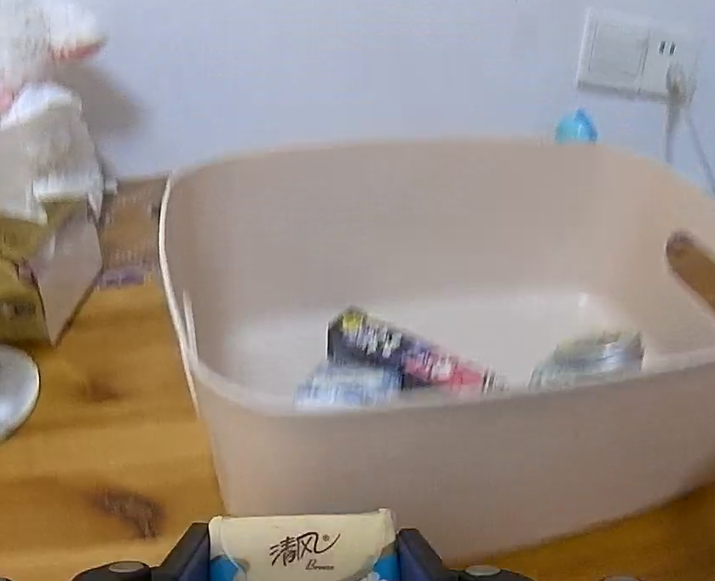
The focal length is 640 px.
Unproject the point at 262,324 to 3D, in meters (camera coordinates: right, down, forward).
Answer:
(-0.057, 0.020, 0.376)

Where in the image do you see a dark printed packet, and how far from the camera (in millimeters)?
(392,344), 344 millimeters

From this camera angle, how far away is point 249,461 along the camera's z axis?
0.189 m

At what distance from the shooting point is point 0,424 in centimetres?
30.9

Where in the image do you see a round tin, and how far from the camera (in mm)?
(592, 354), 335 mm

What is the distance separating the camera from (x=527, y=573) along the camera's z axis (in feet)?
0.835

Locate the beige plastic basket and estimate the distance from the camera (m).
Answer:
(477,446), 0.192 m

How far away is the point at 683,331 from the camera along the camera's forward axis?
35.6cm

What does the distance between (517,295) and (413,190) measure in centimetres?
11.0

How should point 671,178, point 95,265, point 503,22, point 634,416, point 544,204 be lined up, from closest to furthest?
point 634,416 < point 671,178 < point 544,204 < point 95,265 < point 503,22

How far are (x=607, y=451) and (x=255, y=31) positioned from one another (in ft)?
1.588

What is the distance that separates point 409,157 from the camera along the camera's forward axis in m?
0.357

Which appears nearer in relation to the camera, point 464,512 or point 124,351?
point 464,512

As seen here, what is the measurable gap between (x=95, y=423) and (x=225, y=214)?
0.439 feet

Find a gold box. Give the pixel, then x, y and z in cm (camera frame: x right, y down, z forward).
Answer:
(25,276), at (-19.7, -1.4, 34.5)

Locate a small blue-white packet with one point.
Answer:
(349, 391)

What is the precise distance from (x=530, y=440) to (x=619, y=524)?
0.129 m

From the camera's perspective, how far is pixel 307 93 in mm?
598

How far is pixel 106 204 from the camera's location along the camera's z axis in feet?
1.794

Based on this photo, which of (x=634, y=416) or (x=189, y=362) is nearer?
(x=189, y=362)

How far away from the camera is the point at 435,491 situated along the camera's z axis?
20.4 centimetres

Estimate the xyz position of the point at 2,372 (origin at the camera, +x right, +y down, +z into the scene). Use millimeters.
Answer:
(-217, 45, 346)

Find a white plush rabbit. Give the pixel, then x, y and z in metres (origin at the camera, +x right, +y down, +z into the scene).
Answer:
[8, 97], at (-0.257, -0.156, 0.416)
